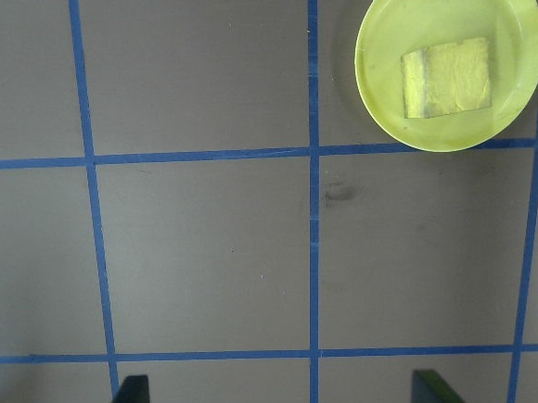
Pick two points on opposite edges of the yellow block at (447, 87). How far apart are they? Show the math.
True span ~ 6.2 cm
Opposite edges: (440, 44), (452, 113)
Apparent span = sqrt((452 - 440)**2 + (113 - 44)**2) = 70 px
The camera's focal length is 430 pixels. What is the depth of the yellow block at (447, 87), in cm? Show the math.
Depth = focal length * true span / apparent span = 430 * 6.2 / 70 = 38.1 cm
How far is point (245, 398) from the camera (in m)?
0.531
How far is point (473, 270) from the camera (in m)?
0.485
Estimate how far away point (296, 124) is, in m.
0.454
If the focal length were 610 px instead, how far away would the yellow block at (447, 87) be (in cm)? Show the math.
Depth = focal length * true span / apparent span = 610 * 6.2 / 70 = 54.0 cm
